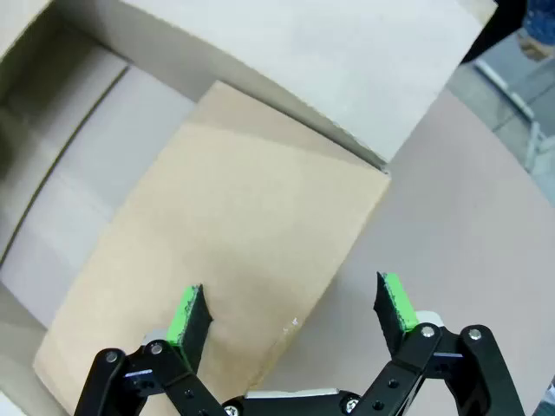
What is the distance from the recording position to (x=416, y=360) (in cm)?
8.6

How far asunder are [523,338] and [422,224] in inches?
8.39

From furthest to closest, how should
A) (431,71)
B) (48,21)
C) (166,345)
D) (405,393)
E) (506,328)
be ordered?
(506,328)
(48,21)
(431,71)
(166,345)
(405,393)

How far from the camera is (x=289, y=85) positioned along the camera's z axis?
15.2 centimetres

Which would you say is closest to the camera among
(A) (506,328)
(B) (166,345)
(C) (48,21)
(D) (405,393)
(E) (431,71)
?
(D) (405,393)

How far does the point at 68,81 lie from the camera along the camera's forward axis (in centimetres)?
24.0

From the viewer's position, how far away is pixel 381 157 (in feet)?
0.492

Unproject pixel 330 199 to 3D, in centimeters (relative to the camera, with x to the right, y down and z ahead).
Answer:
(2.6, -0.7, 15.6)

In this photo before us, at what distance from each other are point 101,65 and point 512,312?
1.657 ft

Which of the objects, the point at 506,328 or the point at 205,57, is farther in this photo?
the point at 506,328

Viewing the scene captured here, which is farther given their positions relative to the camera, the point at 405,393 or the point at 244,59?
the point at 244,59

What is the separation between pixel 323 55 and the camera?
0.150 meters

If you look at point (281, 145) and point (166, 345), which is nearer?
point (166, 345)

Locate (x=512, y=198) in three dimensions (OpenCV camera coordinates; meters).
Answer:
(0.267, -0.018, 0.292)

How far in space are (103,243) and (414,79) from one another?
0.188 m

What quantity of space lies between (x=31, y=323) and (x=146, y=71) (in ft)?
0.821

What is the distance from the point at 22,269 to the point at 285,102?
0.872 ft

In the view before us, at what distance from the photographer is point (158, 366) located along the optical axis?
0.094 metres

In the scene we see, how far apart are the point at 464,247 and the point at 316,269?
0.683 feet

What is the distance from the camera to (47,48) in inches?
9.41

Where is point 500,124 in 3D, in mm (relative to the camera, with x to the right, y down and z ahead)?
(1215, -489, 1376)

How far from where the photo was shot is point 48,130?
0.233 meters

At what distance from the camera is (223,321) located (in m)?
0.145
